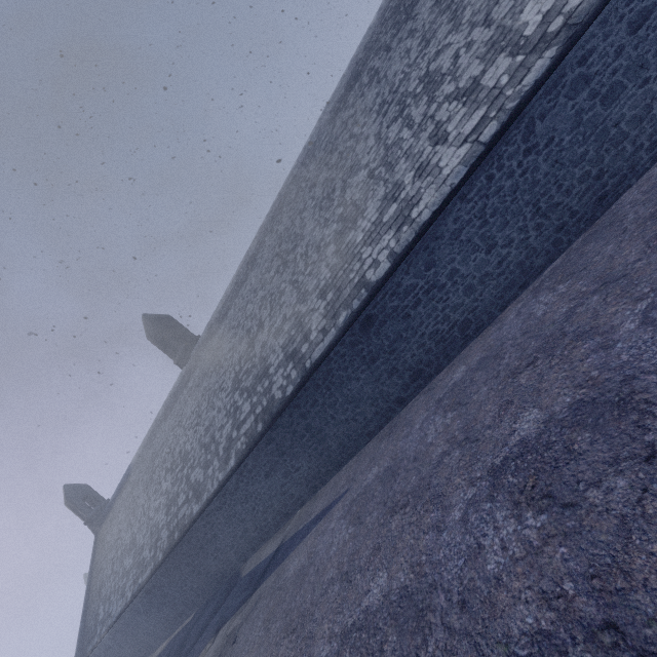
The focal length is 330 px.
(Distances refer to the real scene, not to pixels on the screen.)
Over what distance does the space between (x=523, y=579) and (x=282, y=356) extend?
9.03 metres

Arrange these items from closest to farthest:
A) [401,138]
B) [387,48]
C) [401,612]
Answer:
[401,612], [401,138], [387,48]

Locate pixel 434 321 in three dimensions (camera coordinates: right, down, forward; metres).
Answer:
(2.80, -0.18, 8.66)

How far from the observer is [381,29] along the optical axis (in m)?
11.8

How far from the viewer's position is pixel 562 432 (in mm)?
3936

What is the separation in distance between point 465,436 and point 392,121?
29.7ft

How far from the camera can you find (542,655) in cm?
259

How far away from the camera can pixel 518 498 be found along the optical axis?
383cm

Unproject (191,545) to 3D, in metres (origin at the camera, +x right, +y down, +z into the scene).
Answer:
(-6.09, 9.65, 14.59)

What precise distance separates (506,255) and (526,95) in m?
3.17

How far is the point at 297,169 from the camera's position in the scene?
1459 cm

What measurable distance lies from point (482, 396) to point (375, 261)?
14.6 ft

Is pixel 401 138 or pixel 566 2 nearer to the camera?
pixel 566 2

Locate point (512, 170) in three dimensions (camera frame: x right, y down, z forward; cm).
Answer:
(404, -346, 721)

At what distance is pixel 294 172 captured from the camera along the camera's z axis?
48.2 ft

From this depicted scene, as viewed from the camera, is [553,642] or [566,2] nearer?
[553,642]

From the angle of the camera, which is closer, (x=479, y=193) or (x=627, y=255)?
(x=627, y=255)

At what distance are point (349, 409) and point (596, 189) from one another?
8.07 metres

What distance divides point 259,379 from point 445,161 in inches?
358

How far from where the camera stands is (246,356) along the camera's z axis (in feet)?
45.0

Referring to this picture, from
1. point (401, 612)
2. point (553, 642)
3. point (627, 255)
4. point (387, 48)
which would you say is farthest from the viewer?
point (387, 48)

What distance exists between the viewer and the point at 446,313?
27.9 ft

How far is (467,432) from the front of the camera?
575 cm
